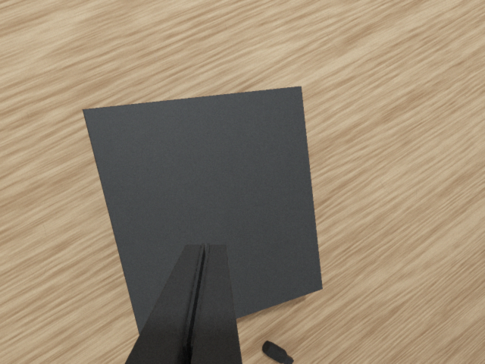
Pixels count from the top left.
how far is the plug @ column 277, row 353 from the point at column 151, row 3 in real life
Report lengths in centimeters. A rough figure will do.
33 cm

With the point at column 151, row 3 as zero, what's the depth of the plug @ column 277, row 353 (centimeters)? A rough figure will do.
6 cm

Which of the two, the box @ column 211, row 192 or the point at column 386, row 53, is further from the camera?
the point at column 386, row 53

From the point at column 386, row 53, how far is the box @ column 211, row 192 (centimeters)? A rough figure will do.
23 cm

